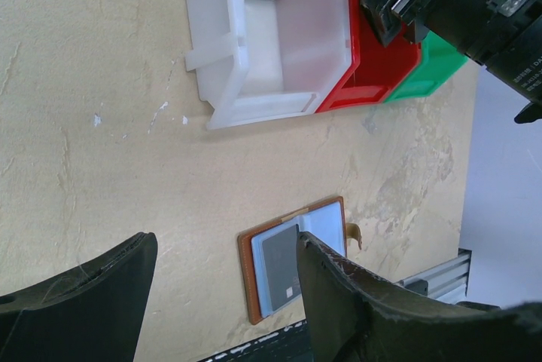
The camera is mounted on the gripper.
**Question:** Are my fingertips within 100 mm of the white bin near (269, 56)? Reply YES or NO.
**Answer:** NO

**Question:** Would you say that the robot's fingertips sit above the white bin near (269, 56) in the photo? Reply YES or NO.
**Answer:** NO

